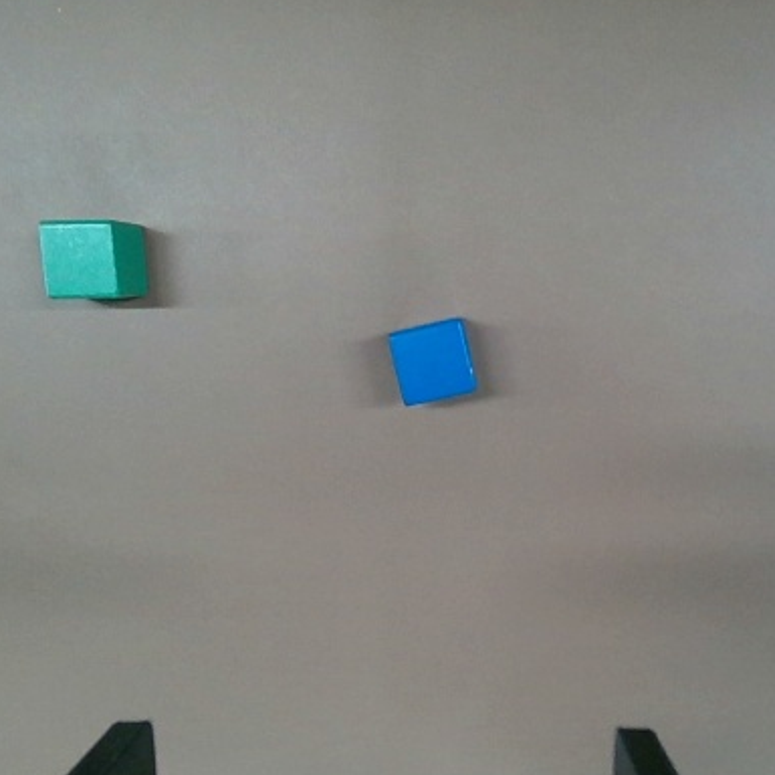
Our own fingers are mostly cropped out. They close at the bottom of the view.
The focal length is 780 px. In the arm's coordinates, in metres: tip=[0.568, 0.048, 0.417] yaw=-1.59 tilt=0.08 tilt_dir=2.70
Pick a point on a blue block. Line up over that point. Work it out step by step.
Blue block: pixel (432, 352)
Where the gripper would land: (444, 434)
Error right in the picture ≈ -0.005 m
Error up in the picture ≈ 0.063 m
Picture right, in the arm's axes = (cos(yaw), sin(yaw)) = (cos(-1.59), sin(-1.59)) = (-0.019, -1.000)
Picture up, in the arm's axes = (-sin(yaw), cos(yaw)) = (1.000, -0.019)
Move = error right * picture right + error up * picture up = -0.005 * (-0.019, -1.000) + 0.063 * (1.000, -0.019) = (0.063, 0.004) m
Goal = tip + move = (0.568, 0.048) + (0.063, 0.004) = (0.631, 0.052) m
Distance to move = sqrt(0.063^2 + 0.004^2) = 0.063 m
Lined up already (within 0.02 m)? 0.063 >= 0.02, so no
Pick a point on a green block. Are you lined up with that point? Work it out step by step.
Green block: pixel (91, 257)
Where the gripper would land: (444, 434)
Error right in the picture ≈ -0.223 m
Error up in the picture ≈ 0.127 m
Picture right, in the arm's axes = (cos(yaw), sin(yaw)) = (cos(-1.59), sin(-1.59)) = (-0.019, -1.000)
Picture up, in the arm's axes = (-sin(yaw), cos(yaw)) = (1.000, -0.019)
Move = error right * picture right + error up * picture up = -0.223 * (-0.019, -1.000) + 0.127 * (1.000, -0.019) = (0.131, 0.221) m
Goal = tip + move = (0.568, 0.048) + (0.131, 0.221) = (0.699, 0.269) m
Distance to move = sqrt(0.131^2 + 0.221^2) = 0.257 m
Lined up (within 0.02 m)? 0.257 >= 0.02, so no
